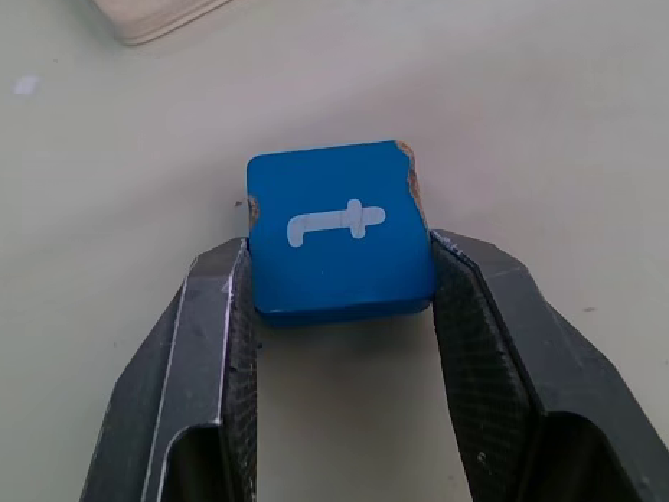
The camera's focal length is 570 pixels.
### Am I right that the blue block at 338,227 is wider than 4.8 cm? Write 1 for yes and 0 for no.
0

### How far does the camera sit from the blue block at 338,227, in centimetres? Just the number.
9.9

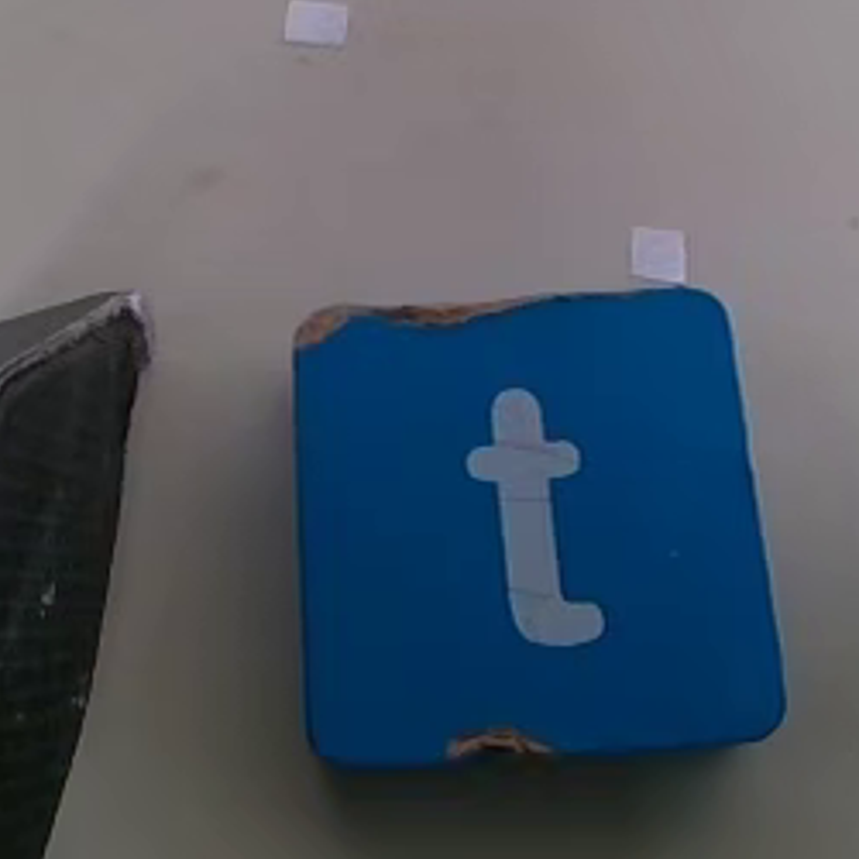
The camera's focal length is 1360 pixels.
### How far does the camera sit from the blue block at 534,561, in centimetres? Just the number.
8.9

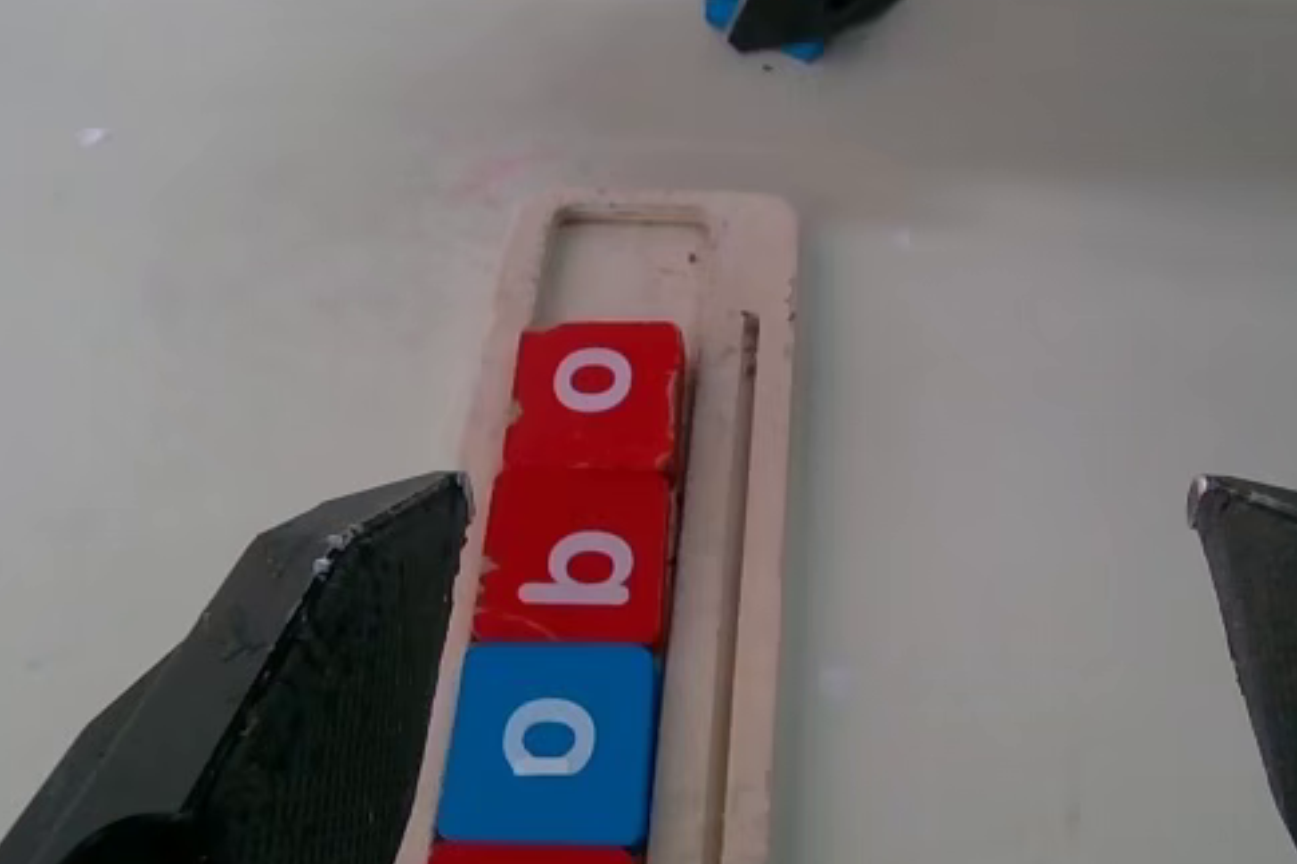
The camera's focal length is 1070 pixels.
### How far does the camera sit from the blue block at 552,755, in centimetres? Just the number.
16.2

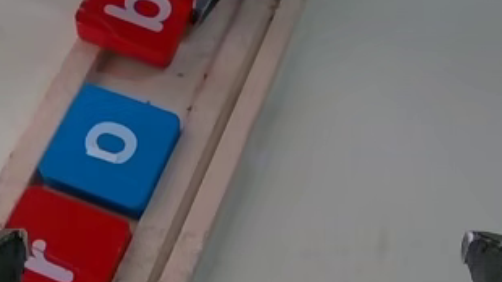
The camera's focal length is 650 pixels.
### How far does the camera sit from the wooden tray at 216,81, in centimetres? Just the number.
19.1

